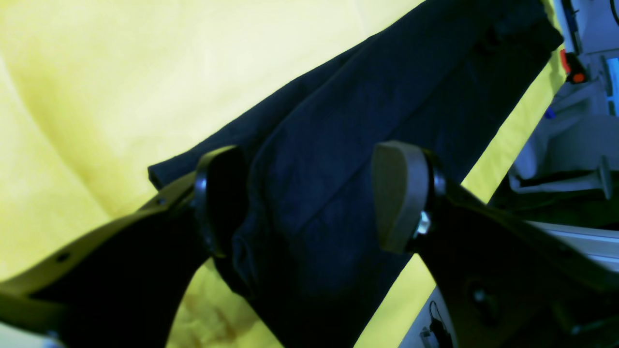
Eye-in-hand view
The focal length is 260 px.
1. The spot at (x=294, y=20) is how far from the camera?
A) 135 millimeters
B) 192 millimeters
B
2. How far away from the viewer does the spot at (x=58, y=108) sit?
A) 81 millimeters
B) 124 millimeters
B
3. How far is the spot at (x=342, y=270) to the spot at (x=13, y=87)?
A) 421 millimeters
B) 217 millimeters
B
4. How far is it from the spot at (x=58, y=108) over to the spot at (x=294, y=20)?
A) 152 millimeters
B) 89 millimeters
A
